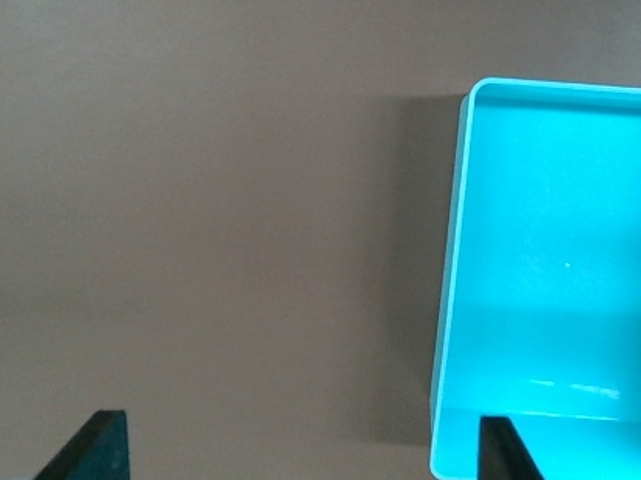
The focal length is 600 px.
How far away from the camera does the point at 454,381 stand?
0.575 m

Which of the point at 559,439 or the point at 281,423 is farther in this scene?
the point at 281,423

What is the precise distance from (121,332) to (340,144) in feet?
0.913

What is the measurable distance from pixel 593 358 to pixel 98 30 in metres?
0.545

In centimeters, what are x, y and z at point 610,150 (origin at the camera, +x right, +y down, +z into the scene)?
(25.8, -8.0, 51.4)

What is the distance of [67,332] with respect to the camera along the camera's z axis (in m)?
0.592

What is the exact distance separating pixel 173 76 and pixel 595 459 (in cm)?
50.0

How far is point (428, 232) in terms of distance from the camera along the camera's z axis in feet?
1.782

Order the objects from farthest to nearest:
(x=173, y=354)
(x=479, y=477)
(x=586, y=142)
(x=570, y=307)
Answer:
(x=173, y=354)
(x=570, y=307)
(x=586, y=142)
(x=479, y=477)

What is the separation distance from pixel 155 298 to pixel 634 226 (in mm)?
448

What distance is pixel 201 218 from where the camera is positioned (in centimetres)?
55.7

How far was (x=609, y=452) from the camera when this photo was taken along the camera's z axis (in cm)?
52.5

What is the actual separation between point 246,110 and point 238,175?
0.059 metres

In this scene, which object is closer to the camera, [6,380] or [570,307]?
[570,307]

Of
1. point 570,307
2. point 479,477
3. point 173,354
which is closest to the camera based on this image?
point 479,477

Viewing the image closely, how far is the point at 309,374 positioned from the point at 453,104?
0.287 meters

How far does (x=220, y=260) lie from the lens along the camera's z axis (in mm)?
564

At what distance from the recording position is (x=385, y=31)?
507mm

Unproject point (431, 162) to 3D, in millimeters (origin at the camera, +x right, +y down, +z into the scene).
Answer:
(100, -69, 529)

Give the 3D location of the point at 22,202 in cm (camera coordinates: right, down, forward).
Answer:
(-27.8, -3.5, 56.7)

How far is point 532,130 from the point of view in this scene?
0.516 metres

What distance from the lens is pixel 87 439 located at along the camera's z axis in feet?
0.447

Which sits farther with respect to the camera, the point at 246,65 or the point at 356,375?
the point at 356,375
